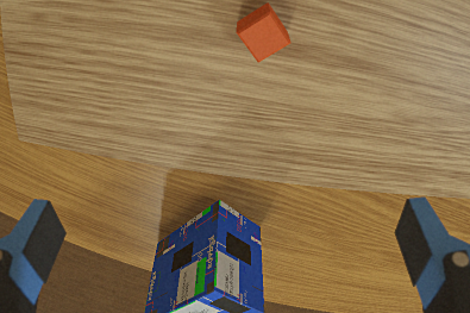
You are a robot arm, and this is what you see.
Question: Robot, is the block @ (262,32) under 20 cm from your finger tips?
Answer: Yes.

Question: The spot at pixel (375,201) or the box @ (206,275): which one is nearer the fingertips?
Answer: The box @ (206,275).

